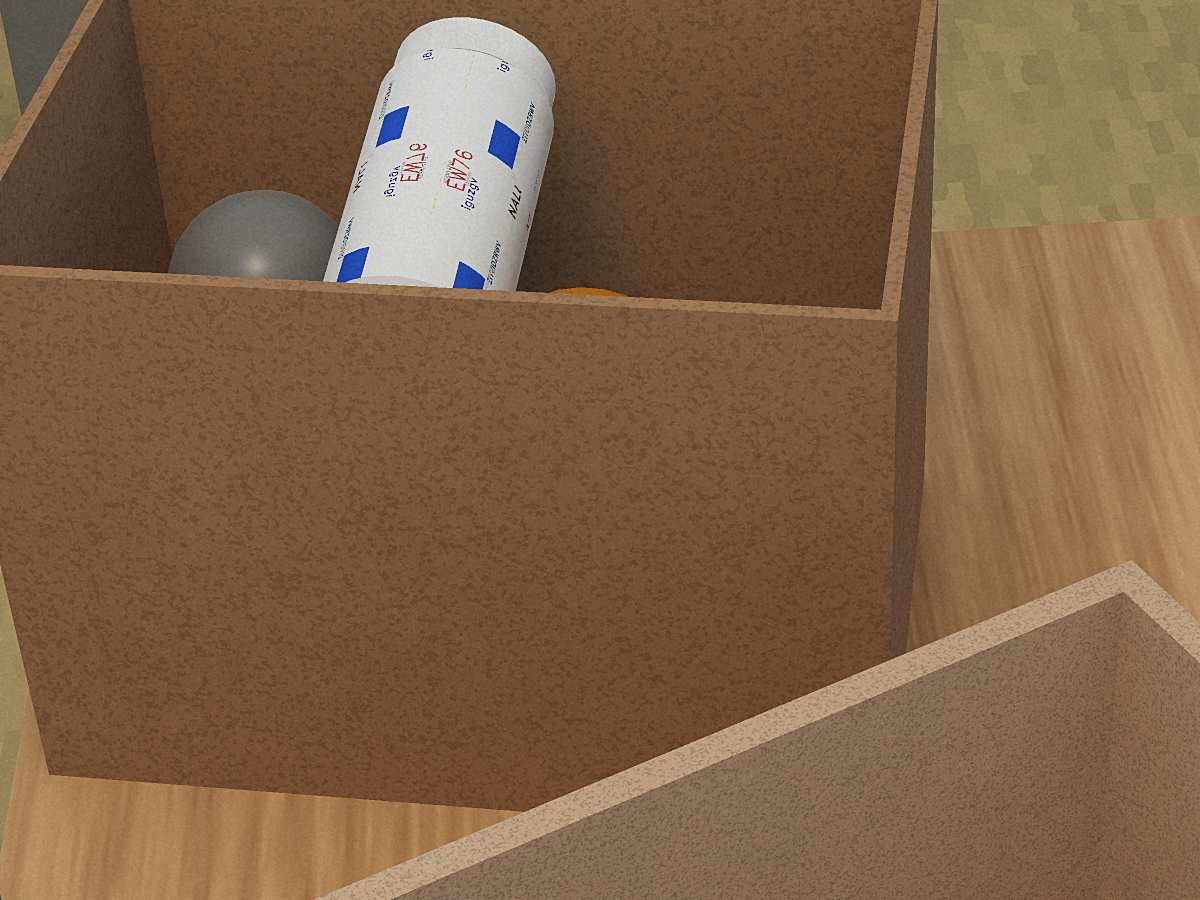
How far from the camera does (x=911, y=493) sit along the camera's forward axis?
3.371ft

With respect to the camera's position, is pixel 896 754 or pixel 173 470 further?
pixel 173 470

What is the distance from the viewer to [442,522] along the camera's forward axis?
0.929 metres

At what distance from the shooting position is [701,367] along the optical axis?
87.4 centimetres

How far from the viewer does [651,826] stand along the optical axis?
2.568 ft

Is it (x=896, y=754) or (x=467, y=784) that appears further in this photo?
(x=467, y=784)

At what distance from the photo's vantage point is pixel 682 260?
3.573 feet

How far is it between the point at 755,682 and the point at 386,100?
0.232 metres

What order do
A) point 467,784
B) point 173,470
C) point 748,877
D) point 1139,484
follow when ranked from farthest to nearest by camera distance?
point 1139,484, point 467,784, point 173,470, point 748,877

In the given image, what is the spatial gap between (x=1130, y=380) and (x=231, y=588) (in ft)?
1.361

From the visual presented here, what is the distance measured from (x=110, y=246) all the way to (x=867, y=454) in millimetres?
318

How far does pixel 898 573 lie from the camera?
95.9 centimetres

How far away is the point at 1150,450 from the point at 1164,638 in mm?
341

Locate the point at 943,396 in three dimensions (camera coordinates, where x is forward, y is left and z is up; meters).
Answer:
(1.182, -0.141, 0.022)

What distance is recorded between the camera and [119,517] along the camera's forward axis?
0.949 m

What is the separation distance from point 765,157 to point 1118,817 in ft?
0.979

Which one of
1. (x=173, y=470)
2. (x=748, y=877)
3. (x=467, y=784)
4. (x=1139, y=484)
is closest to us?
(x=748, y=877)

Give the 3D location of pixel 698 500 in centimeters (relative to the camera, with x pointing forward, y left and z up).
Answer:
(90.7, -3.1, -1.6)

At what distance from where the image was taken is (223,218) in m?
0.978

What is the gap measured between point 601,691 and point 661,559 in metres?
0.064

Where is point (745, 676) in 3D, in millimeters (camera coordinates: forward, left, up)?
(951, -48, -75)

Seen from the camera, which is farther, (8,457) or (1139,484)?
(1139,484)

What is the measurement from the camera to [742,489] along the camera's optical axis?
0.901 m
